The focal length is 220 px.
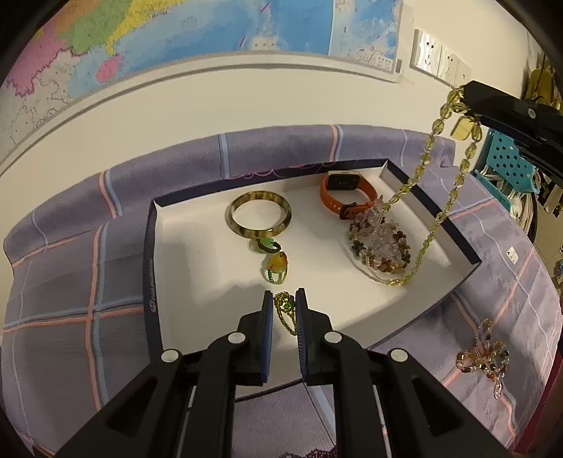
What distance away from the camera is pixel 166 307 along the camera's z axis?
148mm

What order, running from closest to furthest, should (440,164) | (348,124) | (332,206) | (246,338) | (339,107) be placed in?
(246,338)
(332,206)
(339,107)
(348,124)
(440,164)

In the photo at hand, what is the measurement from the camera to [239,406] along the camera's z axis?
0.111 m

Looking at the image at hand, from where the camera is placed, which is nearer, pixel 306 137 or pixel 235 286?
pixel 235 286

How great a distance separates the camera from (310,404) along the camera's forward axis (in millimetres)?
115

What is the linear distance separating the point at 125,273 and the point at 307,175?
219 mm

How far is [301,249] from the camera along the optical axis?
7.59 inches

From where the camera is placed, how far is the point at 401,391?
4.8 cm

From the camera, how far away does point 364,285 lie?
17.3cm

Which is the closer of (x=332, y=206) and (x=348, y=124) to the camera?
(x=332, y=206)

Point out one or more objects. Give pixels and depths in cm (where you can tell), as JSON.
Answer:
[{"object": "yellow bead necklace", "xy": [419, 169]}, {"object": "tray", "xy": [152, 268], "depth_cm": 15.0}, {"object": "small green-and-gold beaded ring", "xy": [283, 305]}, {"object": "orange rubbery watch", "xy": [347, 192], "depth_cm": 24.8}, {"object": "lilac checked bedspread", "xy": [70, 282]}]

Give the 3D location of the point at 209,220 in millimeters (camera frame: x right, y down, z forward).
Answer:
(-74, -24, 209)

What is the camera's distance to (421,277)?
179 millimetres

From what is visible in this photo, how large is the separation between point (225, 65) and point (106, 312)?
29.1 cm

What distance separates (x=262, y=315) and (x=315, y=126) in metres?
0.287

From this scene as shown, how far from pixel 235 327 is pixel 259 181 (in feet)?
0.490

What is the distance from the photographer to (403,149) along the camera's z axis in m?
0.351

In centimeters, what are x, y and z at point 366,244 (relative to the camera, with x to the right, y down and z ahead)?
(7.9, 0.1, 19.0)
